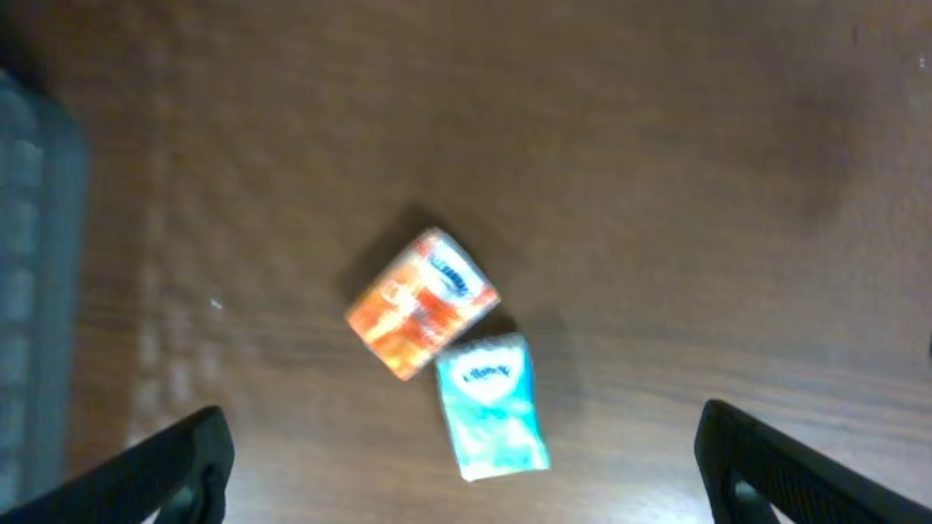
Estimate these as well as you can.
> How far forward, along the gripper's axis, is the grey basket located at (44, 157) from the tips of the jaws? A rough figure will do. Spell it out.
Two hundred millimetres
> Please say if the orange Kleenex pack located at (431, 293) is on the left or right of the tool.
Left
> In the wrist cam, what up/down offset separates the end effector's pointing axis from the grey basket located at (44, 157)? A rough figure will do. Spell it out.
Up eight millimetres
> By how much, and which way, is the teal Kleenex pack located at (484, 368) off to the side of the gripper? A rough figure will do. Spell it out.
Right nine millimetres
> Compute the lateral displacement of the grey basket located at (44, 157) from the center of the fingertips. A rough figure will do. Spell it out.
Left two hundred forty-six millimetres
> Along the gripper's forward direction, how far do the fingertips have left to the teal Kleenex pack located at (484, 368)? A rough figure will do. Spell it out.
One hundred forty-two millimetres
